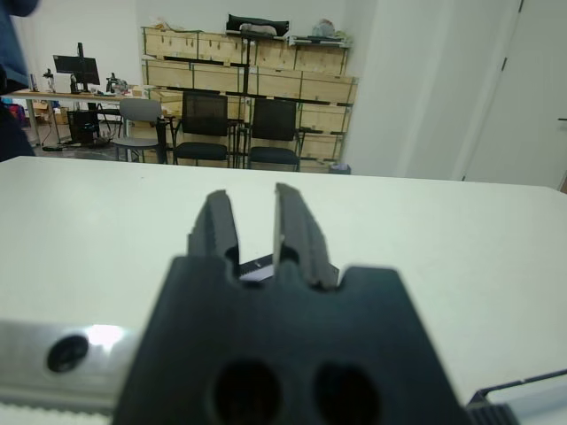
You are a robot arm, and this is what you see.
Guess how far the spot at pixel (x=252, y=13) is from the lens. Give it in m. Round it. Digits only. 2.58
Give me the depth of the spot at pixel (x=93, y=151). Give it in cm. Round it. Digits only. 277
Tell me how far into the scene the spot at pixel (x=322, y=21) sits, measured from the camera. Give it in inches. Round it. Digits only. 103
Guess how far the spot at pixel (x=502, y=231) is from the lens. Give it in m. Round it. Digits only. 0.41
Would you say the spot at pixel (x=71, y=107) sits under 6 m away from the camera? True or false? True.
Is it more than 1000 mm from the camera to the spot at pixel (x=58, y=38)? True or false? True.
